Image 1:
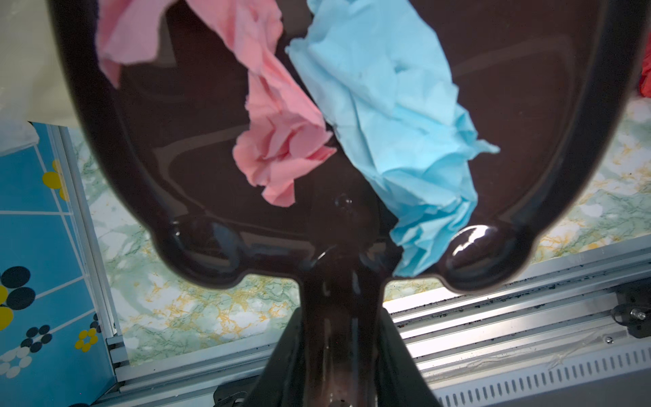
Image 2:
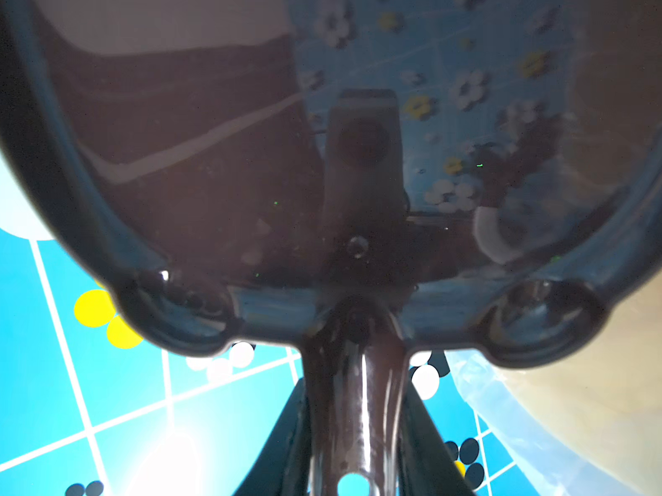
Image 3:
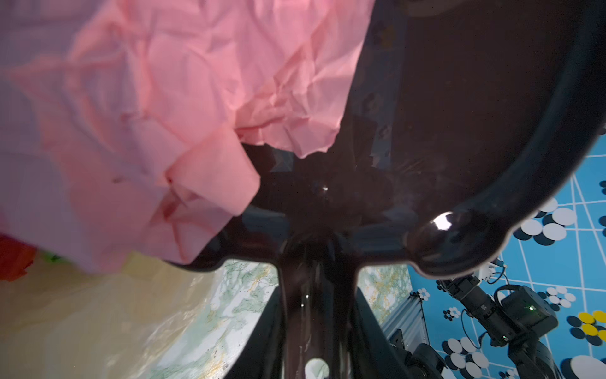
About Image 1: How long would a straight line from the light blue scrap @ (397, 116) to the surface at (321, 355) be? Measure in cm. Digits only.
6.8
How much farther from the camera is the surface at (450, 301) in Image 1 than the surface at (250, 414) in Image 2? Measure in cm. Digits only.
8.0
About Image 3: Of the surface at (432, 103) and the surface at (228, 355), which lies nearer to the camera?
surface at (432, 103)
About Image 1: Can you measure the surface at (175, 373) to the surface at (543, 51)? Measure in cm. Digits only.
53.1
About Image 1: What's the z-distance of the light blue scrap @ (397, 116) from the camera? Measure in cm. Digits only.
6.3
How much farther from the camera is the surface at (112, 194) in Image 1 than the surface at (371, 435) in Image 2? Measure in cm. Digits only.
28.2
